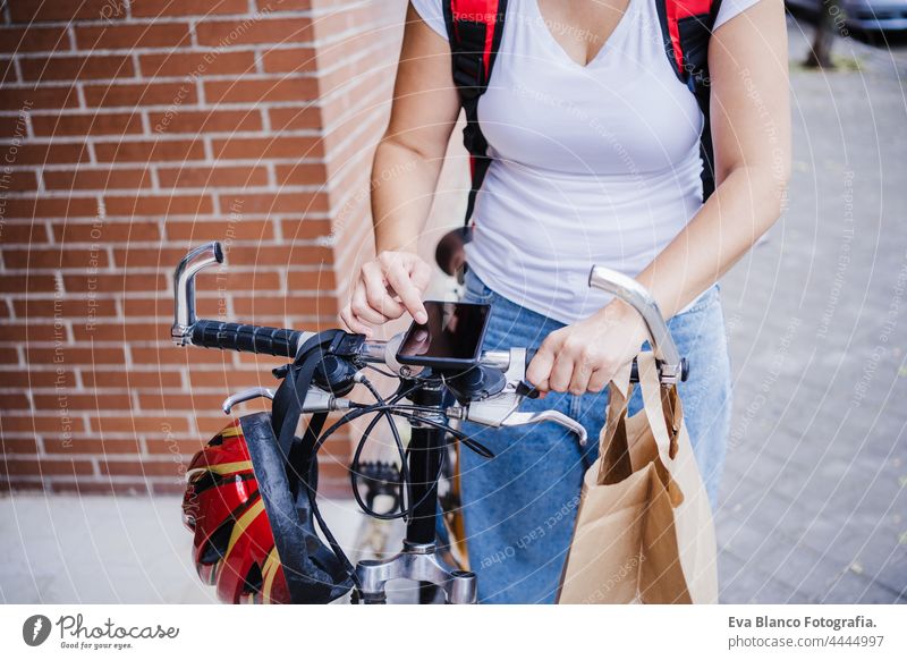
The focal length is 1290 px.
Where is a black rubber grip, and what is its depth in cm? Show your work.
Position in the image: (246, 338)
Edges: (192, 332), (298, 344)
Size in the image = √((298 - 192)² + (344 - 332)²) = 107 px
True size ≈ 11.8 cm
Depth = focal length × true size / size in the image = 1290 × 11.8 / 107 = 142.3 cm
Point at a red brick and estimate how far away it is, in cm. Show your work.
Position in the image: (254, 31)
Edges: (195, 33), (311, 28)
Size in the image = √((311 - 195)² + (33 - 28)²) = 116 px
True size ≈ 21.4 cm
Depth = focal length × true size / size in the image = 1290 × 21.4 / 116 = 238.0 cm
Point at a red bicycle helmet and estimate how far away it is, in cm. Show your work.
Position in the image: (232, 524)
Edges: (212, 438), (251, 601)
Size in the image = √((251 - 212)² + (601 - 438)²) = 168 px
True size ≈ 17.8 cm
Depth = focal length × true size / size in the image = 1290 × 17.8 / 168 = 136.7 cm
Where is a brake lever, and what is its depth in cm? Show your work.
Position in the image: (308, 406)
Edges: (223, 399), (349, 403)
Size in the image = √((349 - 223)² + (403 - 399)²) = 126 px
True size ≈ 13.6 cm
Depth = focal length × true size / size in the image = 1290 × 13.6 / 126 = 139.2 cm
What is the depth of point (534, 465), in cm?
174.8
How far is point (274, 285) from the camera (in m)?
2.61
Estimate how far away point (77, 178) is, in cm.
252.7
